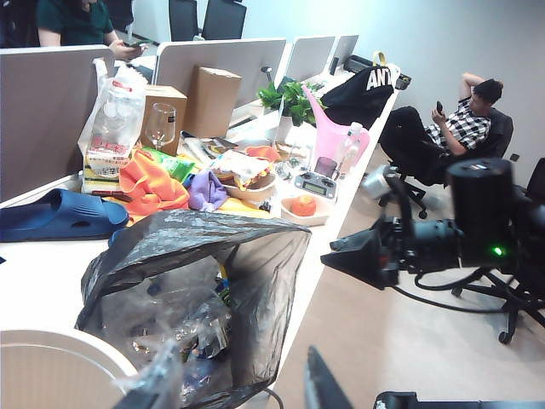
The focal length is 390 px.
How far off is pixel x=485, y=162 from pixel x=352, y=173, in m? 1.22 meters
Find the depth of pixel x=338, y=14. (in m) 4.42 meters
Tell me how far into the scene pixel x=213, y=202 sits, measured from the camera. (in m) 1.09 meters
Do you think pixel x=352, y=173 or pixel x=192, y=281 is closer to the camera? Pixel x=192, y=281
